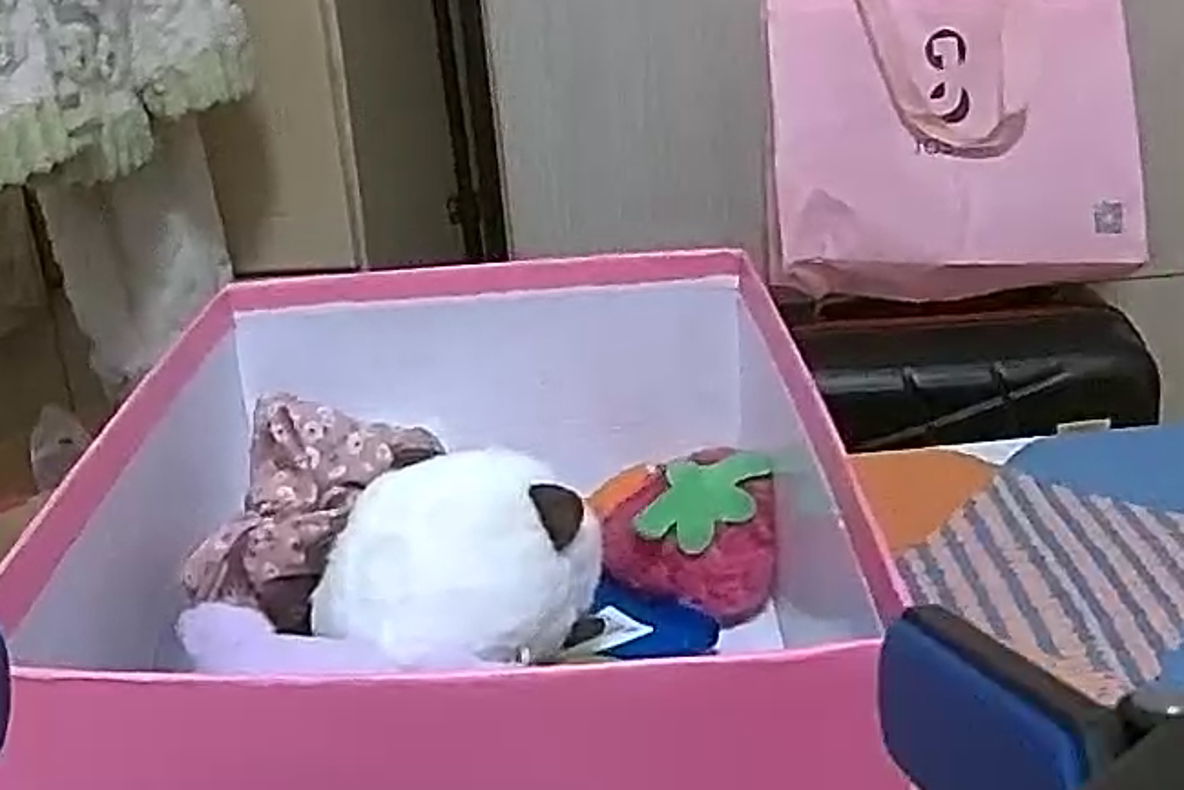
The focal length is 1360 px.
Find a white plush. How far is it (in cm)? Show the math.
Position in the image: (449, 570)
Edge pixels: (329, 561), (600, 551)
Apparent span = √((600 − 329)² + (561 − 551)²) = 271 px
Actual span ≈ 7.5 cm
Distance from the camera = focal length × actual span ÷ apparent span = 1360 × 7.5 ÷ 271 = 37.6 cm
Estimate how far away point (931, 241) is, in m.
1.032
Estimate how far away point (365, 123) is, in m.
1.377
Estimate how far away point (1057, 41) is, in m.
1.022
